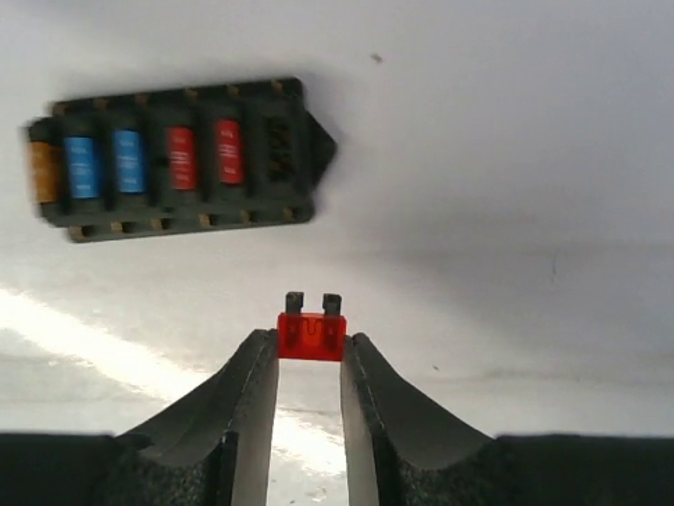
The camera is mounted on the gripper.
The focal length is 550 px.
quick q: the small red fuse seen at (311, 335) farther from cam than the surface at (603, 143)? No
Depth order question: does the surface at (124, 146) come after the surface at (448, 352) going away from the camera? No
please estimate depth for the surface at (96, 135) 17.4 cm
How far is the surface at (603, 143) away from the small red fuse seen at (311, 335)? 13.7 cm
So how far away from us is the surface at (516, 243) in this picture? 21.0 cm
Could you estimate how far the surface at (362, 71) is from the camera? 20.2 cm
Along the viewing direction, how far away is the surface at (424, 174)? 20.7 cm
